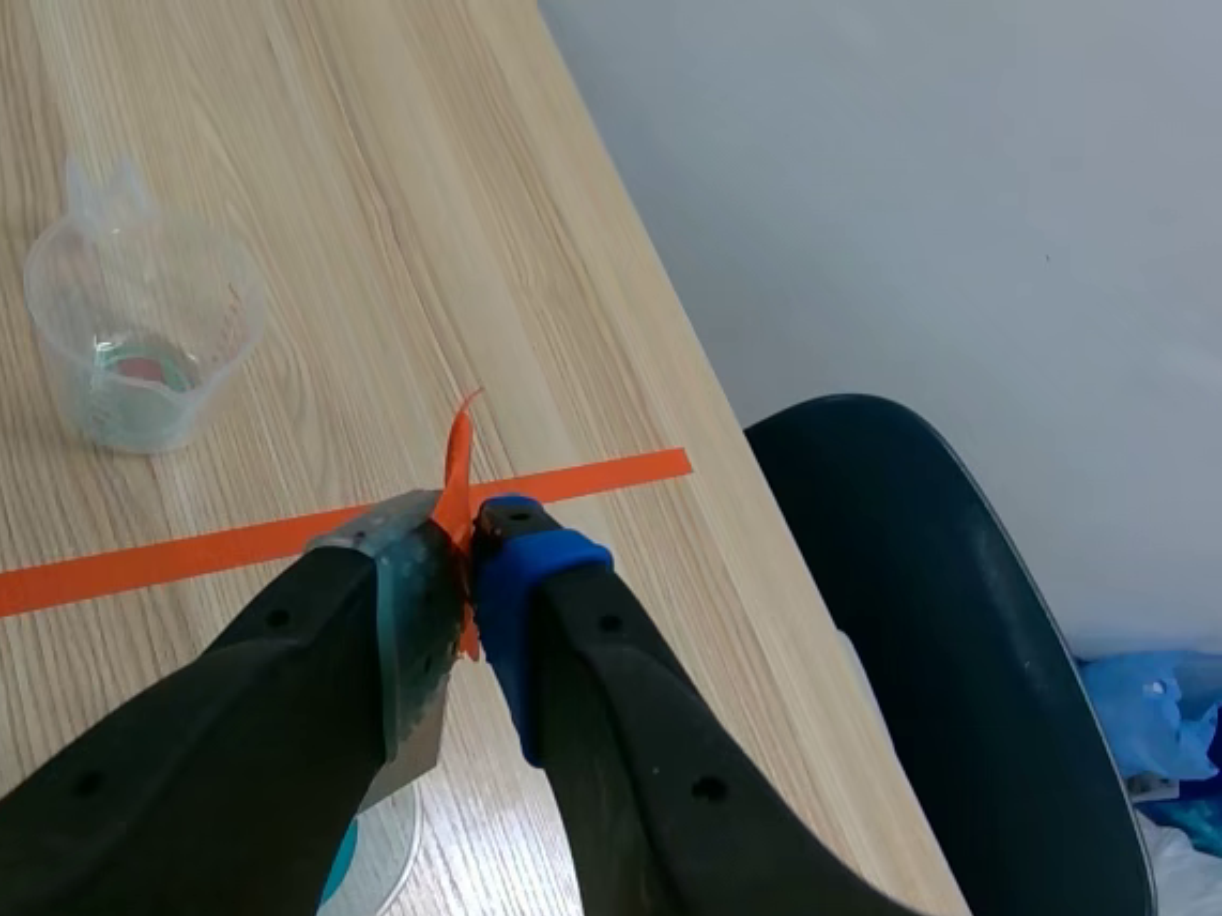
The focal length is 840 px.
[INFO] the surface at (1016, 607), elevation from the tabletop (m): 0.071
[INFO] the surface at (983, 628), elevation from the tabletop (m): 0.056
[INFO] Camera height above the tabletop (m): 0.410
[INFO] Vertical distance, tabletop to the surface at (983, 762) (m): 0.025
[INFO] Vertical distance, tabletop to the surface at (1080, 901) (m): 0.039
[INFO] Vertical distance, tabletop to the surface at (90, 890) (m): 0.343
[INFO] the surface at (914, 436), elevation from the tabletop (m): 0.070
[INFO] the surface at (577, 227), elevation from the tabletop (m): 0.000
